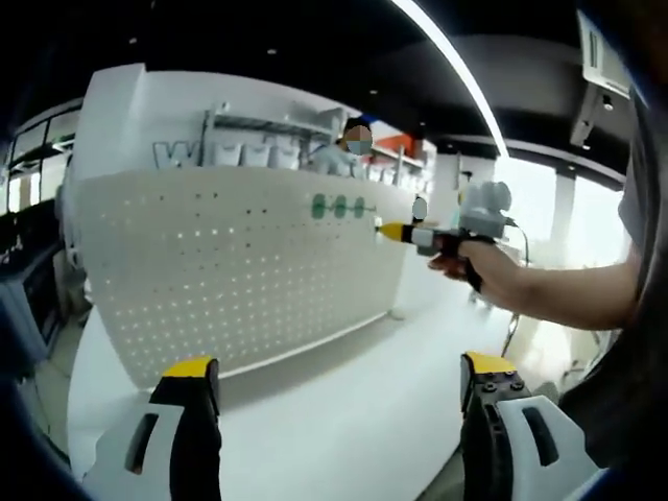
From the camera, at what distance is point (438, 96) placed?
2.58 metres

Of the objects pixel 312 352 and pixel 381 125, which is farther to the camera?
pixel 381 125

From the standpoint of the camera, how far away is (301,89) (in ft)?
8.22

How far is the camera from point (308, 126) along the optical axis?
2.35 metres

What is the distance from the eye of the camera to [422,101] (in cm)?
283.8

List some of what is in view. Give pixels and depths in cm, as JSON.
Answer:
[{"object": "table", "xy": [344, 402], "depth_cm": 33.8}]

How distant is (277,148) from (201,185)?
215.2cm

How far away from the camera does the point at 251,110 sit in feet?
7.28

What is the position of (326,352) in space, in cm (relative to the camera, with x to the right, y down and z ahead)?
(-2.5, 22.0, 47.1)

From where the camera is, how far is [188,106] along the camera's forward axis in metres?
1.70

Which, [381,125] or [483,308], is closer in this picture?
[483,308]

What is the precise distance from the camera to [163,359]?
0.846ft

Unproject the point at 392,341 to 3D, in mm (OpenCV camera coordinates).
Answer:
(142, 221, 525)

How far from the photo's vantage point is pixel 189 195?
0.787 feet

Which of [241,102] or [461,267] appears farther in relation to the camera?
[241,102]

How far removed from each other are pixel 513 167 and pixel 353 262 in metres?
5.58

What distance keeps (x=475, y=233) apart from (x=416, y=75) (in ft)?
10.56

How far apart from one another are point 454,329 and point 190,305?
0.67 metres
